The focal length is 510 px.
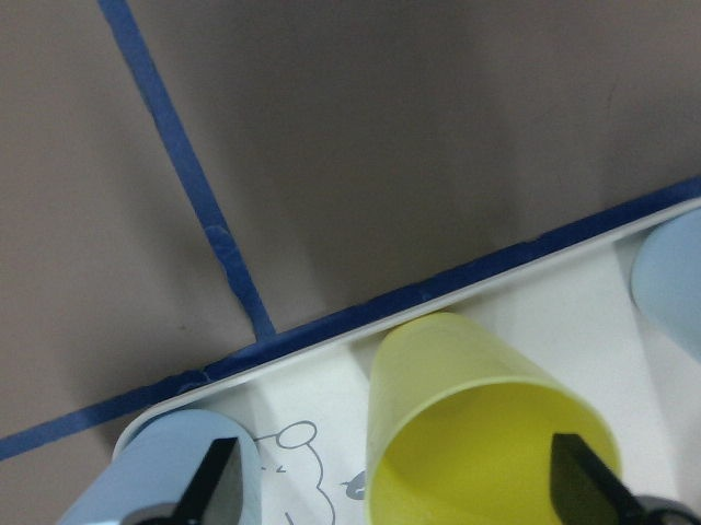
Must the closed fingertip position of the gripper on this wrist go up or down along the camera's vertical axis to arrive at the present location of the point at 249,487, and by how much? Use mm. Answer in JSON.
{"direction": "down", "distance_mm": 34}

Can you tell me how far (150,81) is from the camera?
195 mm

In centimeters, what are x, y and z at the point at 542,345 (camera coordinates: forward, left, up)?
(22.8, -8.4, -3.8)

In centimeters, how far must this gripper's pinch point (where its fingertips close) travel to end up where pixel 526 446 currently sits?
5.6

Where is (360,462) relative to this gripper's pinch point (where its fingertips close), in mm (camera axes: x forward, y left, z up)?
(78, 9, -36)

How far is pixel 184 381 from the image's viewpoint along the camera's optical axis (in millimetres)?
225

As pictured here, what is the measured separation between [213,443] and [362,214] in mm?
110

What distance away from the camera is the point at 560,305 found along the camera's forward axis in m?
0.223

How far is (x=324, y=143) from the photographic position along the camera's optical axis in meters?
0.205

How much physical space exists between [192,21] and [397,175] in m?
0.098

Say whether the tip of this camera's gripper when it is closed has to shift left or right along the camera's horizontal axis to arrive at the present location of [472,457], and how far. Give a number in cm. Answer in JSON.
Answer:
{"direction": "right", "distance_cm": 3.3}

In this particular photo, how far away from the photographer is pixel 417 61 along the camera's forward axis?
0.200 meters

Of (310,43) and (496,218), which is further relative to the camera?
(496,218)

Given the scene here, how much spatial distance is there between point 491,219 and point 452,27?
3.09 inches

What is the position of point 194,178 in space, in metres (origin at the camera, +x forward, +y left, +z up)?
(0.205, 0.065, 0.034)

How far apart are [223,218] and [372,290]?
7.0 centimetres

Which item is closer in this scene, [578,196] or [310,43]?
[310,43]

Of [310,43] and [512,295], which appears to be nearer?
[310,43]

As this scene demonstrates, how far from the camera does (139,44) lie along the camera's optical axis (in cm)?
19.1

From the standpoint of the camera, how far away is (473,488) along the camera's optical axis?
0.186 metres

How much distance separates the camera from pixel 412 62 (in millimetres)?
200

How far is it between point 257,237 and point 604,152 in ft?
0.492

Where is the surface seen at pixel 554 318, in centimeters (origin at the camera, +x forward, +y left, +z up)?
(22.5, -8.9, -2.5)

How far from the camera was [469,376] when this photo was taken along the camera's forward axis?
0.151m

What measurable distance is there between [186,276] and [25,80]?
0.312ft
